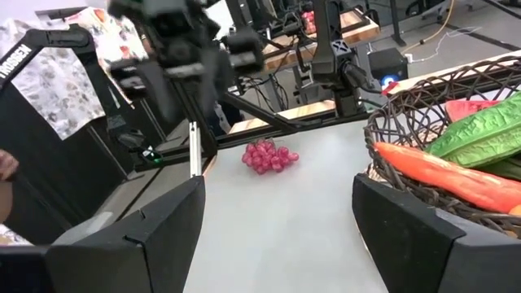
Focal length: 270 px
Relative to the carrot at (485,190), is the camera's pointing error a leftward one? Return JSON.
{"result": "yes"}
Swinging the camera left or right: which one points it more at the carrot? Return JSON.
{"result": "right"}
